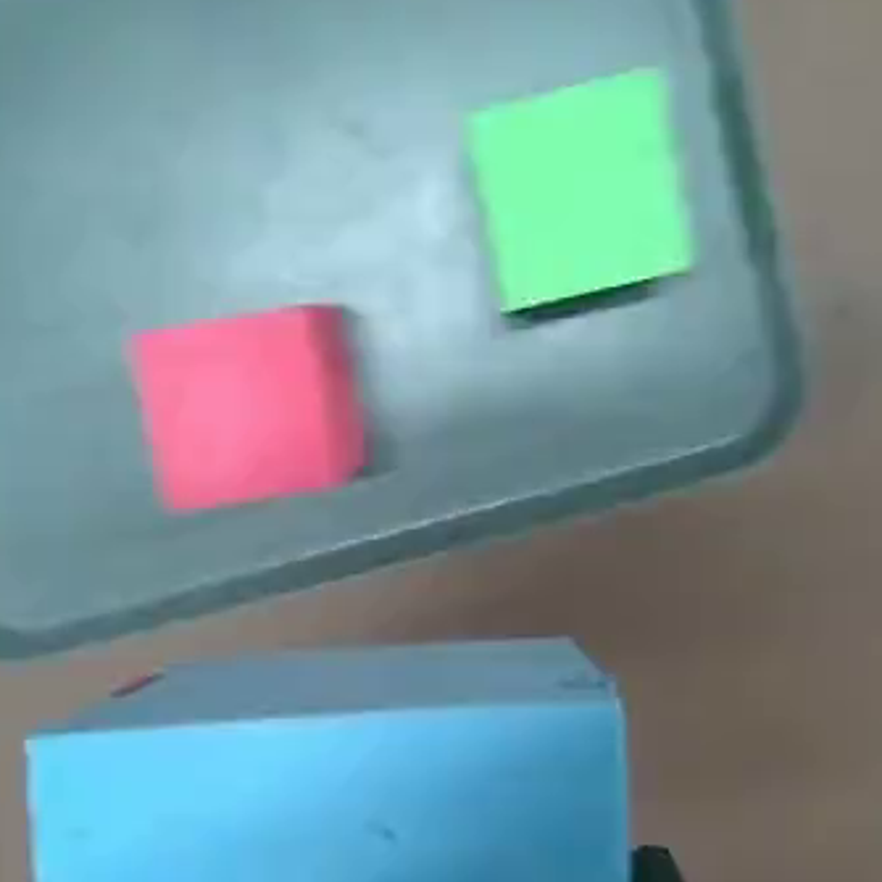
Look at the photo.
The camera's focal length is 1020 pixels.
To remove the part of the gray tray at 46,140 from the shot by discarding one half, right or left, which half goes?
left
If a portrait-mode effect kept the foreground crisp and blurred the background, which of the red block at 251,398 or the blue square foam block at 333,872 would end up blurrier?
the red block
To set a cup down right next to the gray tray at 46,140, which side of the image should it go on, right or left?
left
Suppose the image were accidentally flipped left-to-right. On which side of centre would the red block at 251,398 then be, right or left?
right
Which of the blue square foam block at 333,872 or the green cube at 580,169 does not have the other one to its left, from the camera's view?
the blue square foam block
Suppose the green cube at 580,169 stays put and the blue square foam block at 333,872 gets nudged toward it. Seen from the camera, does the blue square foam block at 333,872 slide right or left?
right
